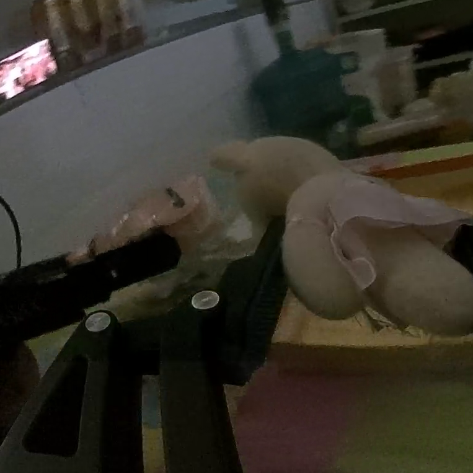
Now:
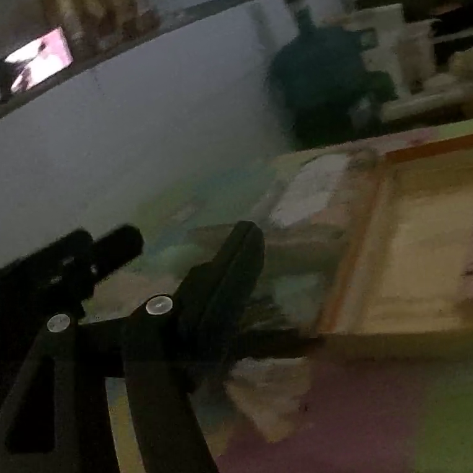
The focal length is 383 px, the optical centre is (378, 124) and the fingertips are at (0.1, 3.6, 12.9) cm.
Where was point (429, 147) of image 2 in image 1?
[387, 173]
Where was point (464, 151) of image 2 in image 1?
[420, 178]
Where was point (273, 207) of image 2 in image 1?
[236, 222]
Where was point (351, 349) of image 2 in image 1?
[290, 358]
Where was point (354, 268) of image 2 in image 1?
[304, 283]
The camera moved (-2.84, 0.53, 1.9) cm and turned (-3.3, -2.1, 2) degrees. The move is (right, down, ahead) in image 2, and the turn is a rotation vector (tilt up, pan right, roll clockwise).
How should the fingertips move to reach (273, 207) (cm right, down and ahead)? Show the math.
Same point in image 1: (236, 222)
Lens distortion: too large to triangulate
Estimated depth ≈ 32.2 cm
Right of the camera ≈ -9.2 cm
Down from the camera ≈ 7.3 cm
From the fingertips = (right, down, depth) - fingertips = (-9.2, 7.3, 32.2) - (0.1, 3.6, 12.9) = (-9.3, 3.7, 19.3) cm
Is that point where the fingertips would close? no
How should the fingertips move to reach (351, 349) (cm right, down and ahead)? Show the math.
Same point in image 1: (290, 358)
Lens distortion: too large to triangulate
Estimated depth ≈ 21.0 cm
Right of the camera ≈ -1.7 cm
Down from the camera ≈ 14.1 cm
From the fingertips = (right, down, depth) - fingertips = (-1.7, 14.1, 21.0) - (0.1, 3.6, 12.9) = (-1.8, 10.5, 8.1) cm
Is that point where the fingertips would close? no
